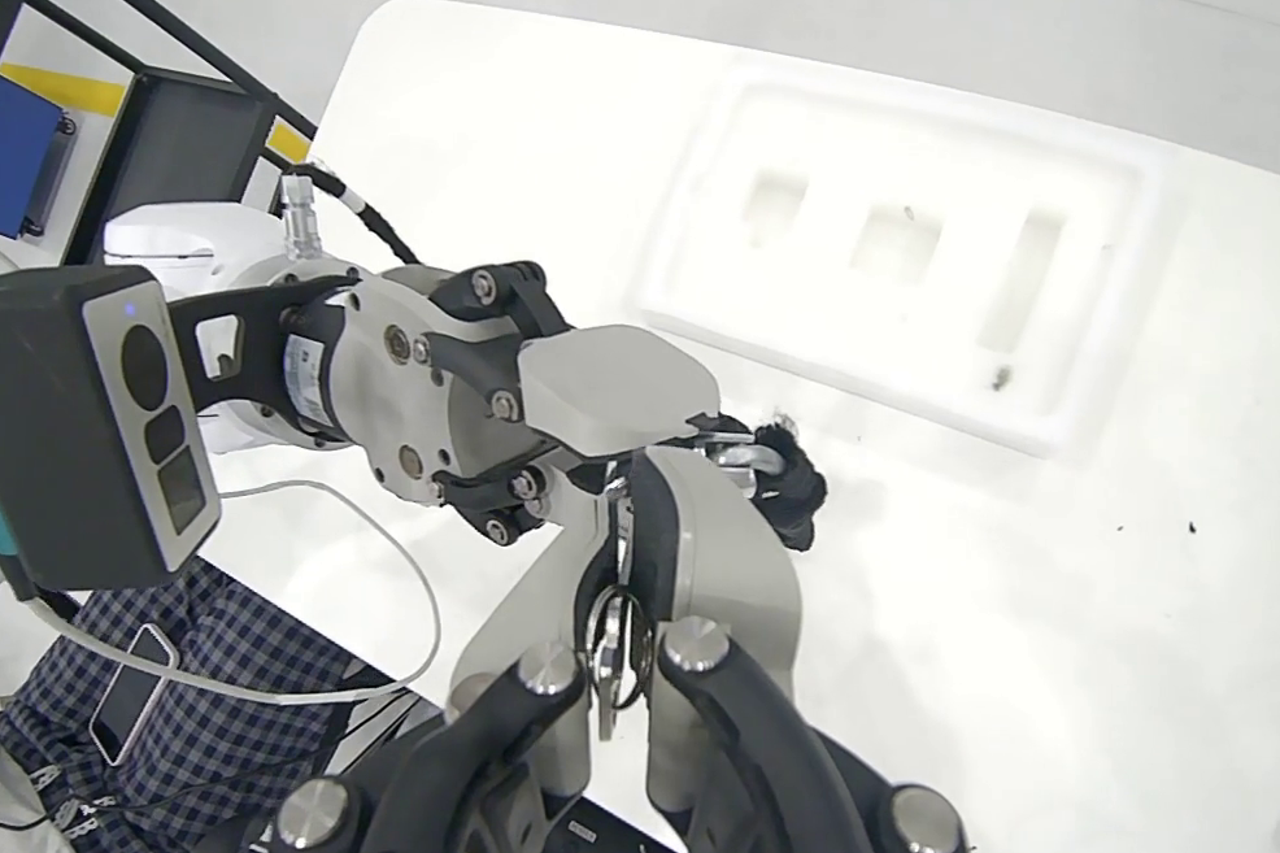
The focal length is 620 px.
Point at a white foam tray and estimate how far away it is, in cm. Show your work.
Pixel: (939, 255)
Edges: (683, 160), (1121, 307)
Span in pixels = sqrt((1121 - 683)**2 + (307 - 160)**2) = 462 px
Physical span ~ 32.5 cm
Distance from the camera = focal length * physical span / span in pixels = 620 * 32.5 / 462 = 43.6 cm
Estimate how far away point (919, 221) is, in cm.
41.8
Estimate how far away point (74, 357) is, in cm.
11.8
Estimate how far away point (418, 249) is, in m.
0.57
